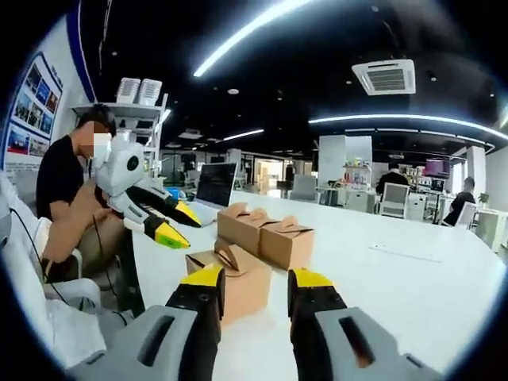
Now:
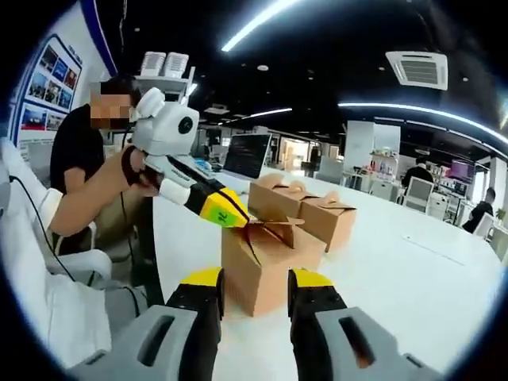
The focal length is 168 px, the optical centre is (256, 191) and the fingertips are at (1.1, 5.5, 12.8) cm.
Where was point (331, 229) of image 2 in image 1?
[288, 253]
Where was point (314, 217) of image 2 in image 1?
[272, 242]
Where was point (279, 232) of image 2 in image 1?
[231, 259]
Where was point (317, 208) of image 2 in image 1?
[275, 233]
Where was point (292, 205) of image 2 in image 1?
[252, 232]
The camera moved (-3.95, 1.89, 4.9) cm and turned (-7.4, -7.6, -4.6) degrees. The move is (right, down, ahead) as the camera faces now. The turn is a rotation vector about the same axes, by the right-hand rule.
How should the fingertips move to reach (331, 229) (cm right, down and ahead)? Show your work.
Same point in image 1: (288, 253)
Lens distortion: too large to triangulate
Depth ≈ 29.6 cm
Right of the camera ≈ 14.6 cm
Down from the camera ≈ 7.5 cm
From the fingertips = (right, down, depth) − fingertips = (14.6, 7.5, 29.6) − (1.1, 5.5, 12.8) = (13.5, 2.0, 16.8) cm
Between the fingers? no
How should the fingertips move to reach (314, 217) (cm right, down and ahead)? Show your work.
Same point in image 1: (272, 242)
Lens distortion: too large to triangulate
Depth ≈ 32.8 cm
Right of the camera ≈ 12.0 cm
Down from the camera ≈ 5.3 cm
From the fingertips = (right, down, depth) − fingertips = (12.0, 5.3, 32.8) − (1.1, 5.5, 12.8) = (10.9, -0.2, 20.0) cm
Between the fingers? no
